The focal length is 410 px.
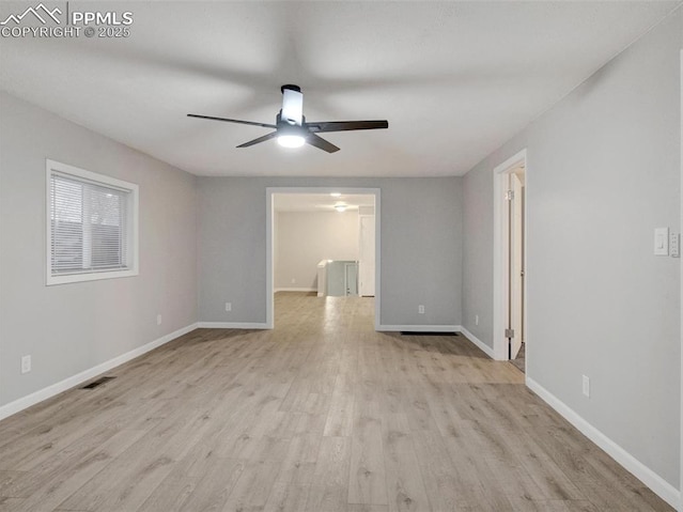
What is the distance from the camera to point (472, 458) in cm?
238

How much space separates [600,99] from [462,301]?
153 inches

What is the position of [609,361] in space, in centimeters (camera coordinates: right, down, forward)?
(160, 63, 245)

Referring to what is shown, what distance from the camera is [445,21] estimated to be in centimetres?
203

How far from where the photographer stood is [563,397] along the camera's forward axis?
300cm

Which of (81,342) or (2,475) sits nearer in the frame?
(2,475)

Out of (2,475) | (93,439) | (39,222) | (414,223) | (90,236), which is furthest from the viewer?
(414,223)

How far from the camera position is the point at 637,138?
2.22 metres

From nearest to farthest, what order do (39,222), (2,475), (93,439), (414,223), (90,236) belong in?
(2,475) → (93,439) → (39,222) → (90,236) → (414,223)

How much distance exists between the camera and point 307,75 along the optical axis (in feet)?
8.63

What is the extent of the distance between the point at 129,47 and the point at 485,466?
121 inches

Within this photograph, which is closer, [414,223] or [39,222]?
[39,222]

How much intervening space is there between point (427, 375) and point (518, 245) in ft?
6.00

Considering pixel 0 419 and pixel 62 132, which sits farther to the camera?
pixel 62 132

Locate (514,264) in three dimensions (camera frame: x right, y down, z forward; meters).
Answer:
(1.92, 0.09, 4.56)

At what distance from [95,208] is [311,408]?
2.89m

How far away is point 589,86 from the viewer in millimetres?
2670

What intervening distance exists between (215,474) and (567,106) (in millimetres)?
3299

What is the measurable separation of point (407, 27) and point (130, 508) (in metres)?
2.68

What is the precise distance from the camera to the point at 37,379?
3.23 m

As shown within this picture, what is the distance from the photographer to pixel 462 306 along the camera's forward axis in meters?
6.08

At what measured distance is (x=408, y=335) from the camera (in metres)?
5.85

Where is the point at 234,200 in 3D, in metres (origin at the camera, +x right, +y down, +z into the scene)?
(-1.62, -0.84, 6.23)
